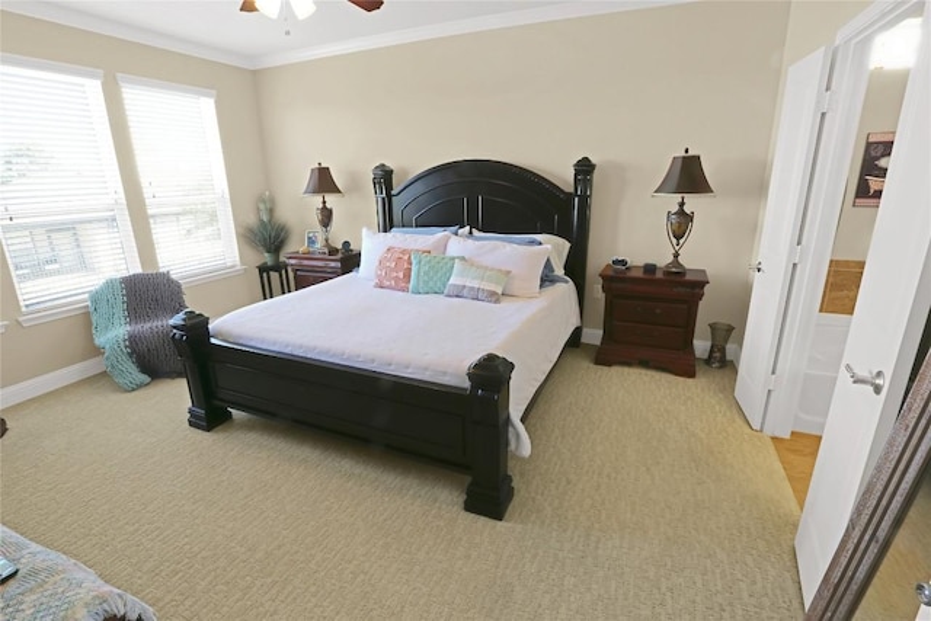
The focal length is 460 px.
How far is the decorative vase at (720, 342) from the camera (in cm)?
343.8
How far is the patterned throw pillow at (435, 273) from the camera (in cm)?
317.0
